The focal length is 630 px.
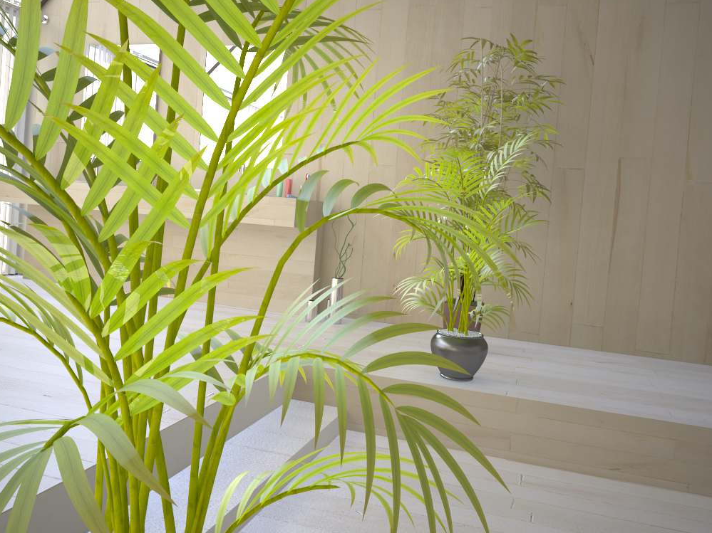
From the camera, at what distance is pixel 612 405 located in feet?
8.71

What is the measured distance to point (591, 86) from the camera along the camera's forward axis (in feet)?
12.3

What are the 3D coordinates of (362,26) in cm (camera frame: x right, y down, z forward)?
(4, -161, 415)

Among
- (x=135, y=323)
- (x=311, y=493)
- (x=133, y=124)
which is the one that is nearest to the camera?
(x=133, y=124)

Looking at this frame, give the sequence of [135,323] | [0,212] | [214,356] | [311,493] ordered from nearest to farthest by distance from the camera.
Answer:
[214,356]
[135,323]
[311,493]
[0,212]

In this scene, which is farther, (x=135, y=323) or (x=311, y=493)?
(x=311, y=493)

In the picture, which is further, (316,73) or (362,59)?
(362,59)

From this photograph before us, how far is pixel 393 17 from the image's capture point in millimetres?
4083

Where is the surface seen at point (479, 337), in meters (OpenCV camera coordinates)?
(0.55, 0.31, 2.82)

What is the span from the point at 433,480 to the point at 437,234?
1962mm

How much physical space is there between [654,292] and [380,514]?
2411mm

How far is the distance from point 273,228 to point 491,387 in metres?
2.04

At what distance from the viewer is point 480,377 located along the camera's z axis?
9.70 ft

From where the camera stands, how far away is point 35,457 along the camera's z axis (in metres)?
0.51

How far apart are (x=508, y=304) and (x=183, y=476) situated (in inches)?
97.3

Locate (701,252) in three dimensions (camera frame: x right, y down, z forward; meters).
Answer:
(1.99, -0.08, 3.64)

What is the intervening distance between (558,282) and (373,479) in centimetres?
203

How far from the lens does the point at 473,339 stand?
110 inches

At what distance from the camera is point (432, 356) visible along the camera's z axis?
25.7 inches

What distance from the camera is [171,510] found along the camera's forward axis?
742 mm

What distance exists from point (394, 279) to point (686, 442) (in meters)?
2.07

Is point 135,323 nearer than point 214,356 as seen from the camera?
No

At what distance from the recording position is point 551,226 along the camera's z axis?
3873 mm
